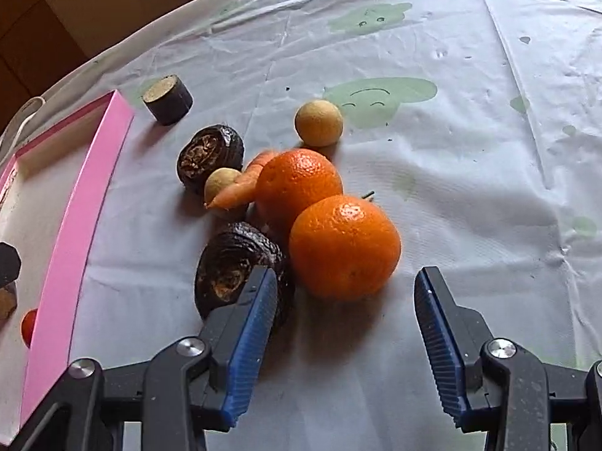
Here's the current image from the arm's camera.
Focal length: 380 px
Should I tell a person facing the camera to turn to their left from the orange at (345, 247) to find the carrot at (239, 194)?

No

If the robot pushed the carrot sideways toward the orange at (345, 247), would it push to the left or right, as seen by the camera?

Right

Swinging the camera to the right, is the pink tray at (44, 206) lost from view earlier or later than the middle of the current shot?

Earlier

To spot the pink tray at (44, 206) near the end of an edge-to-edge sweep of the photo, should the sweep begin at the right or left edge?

Right

